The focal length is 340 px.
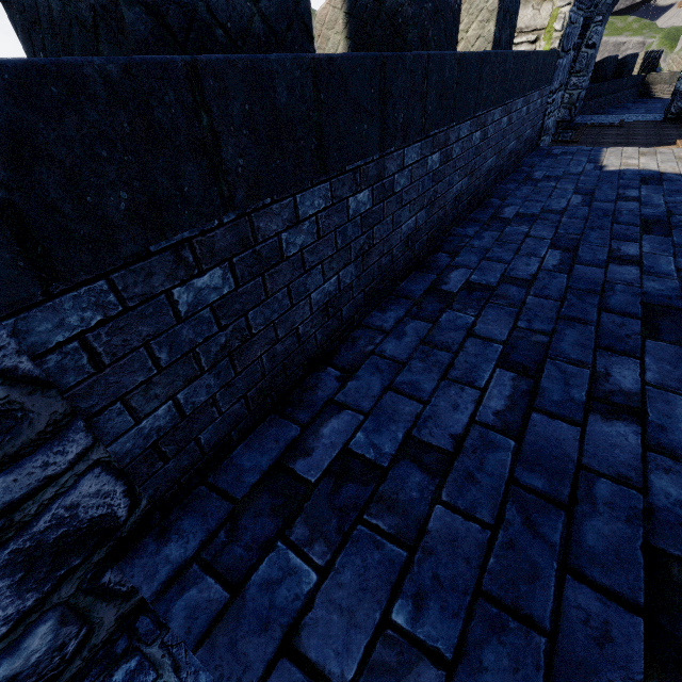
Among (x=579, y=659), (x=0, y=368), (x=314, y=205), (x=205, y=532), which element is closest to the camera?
(x=0, y=368)

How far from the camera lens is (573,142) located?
10.0 metres

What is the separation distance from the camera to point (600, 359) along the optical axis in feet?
7.45

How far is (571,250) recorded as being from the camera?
3588mm

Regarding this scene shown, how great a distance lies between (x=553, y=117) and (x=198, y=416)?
10.8m

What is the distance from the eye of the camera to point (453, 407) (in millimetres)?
2037

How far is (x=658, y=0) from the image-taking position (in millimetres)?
65625

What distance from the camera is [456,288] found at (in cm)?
313

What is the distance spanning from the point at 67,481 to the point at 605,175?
7596 mm

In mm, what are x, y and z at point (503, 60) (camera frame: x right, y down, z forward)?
(1902, -3286, 3990)

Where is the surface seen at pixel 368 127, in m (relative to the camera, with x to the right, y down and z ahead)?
(0.17, -1.34, 2.14)

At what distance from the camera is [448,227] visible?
4.11 m

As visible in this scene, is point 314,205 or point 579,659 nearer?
point 579,659

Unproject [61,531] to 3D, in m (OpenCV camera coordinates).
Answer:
(-1.02, 0.69, 1.24)

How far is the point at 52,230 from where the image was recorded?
100 centimetres

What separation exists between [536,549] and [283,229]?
186cm

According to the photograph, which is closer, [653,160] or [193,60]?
[193,60]

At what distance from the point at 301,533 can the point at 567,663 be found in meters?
1.04

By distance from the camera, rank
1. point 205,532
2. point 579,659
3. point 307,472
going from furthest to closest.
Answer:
point 307,472 → point 205,532 → point 579,659

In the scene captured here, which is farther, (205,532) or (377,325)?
(377,325)

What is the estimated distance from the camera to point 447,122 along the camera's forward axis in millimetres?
3146

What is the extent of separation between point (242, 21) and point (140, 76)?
1299 millimetres

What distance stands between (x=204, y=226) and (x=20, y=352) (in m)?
0.75
